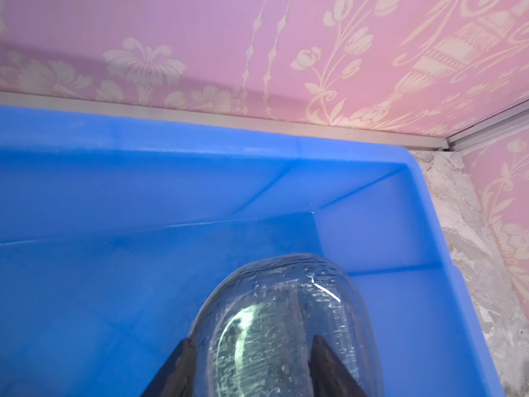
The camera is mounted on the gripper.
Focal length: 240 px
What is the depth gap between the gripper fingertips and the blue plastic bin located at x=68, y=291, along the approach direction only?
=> About 0.04 metres, forward only.
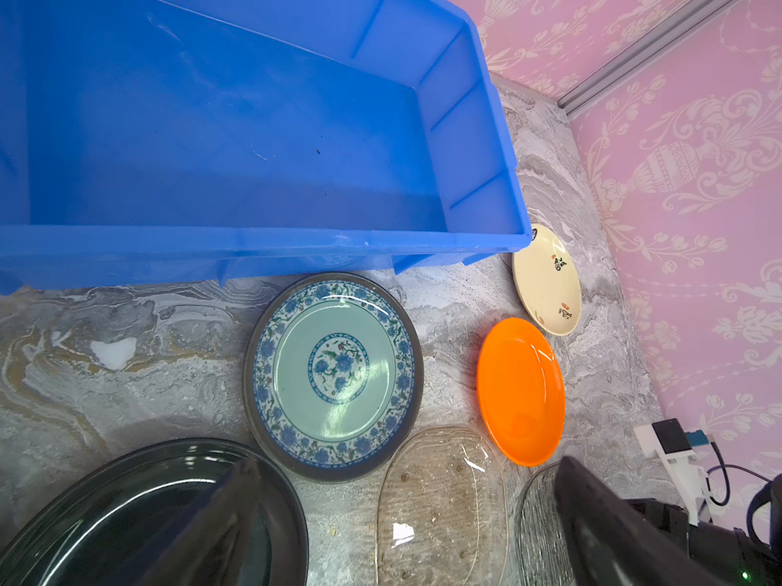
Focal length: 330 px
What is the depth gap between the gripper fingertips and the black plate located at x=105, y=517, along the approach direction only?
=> About 0.04 metres, forward only.
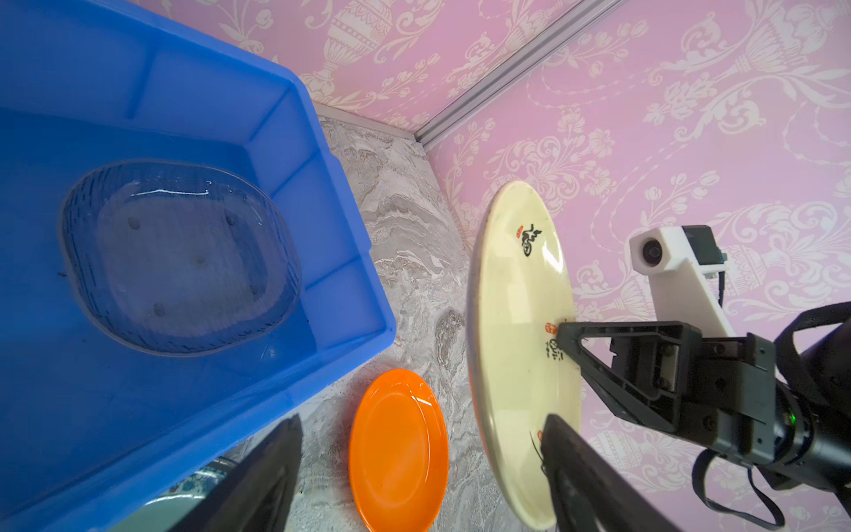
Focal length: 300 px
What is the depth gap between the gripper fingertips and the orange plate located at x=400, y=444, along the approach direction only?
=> About 0.15 metres, forward only.
